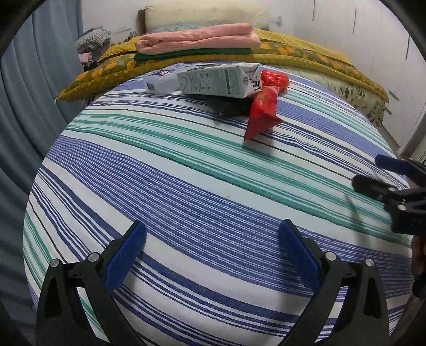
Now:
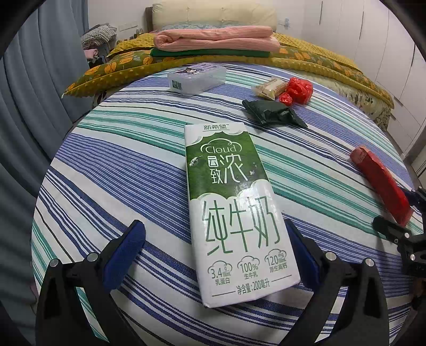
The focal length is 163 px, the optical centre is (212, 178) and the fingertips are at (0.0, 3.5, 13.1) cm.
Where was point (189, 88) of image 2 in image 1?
[161, 88]
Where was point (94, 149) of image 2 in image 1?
[78, 149]
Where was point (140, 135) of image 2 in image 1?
[115, 134]
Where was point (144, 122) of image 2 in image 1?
[120, 122]
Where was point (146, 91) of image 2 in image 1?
[126, 94]
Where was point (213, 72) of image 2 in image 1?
[184, 72]
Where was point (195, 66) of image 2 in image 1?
[168, 67]
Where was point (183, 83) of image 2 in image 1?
[156, 84]
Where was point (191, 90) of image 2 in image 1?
[163, 91]
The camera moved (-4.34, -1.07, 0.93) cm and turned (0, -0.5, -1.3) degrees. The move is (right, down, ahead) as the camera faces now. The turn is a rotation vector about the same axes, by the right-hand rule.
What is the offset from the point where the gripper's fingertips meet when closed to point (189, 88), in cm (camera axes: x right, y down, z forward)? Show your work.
In image 1: (161, 88)
Lens distortion: too large to triangulate
Depth ≈ 22.1 cm
Right of the camera ≈ -3.5 cm
Down from the camera ≈ -13.7 cm
Offset = (right, down, depth) - fingertips = (-3.5, -13.7, 22.1) - (0.0, 3.5, 13.1) = (-3.5, -17.2, 9.0) cm
Is that point where the fingertips would close? no
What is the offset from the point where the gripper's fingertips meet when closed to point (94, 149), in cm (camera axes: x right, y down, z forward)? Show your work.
In image 1: (78, 149)
Lens distortion: too large to triangulate
Depth ≈ 16.5 cm
Right of the camera ≈ -14.9 cm
Down from the camera ≈ -3.6 cm
Offset = (right, down, depth) - fingertips = (-14.9, -3.6, 16.5) - (0.0, 3.5, 13.1) = (-14.9, -7.1, 3.4) cm
Is that point where the fingertips would close? no
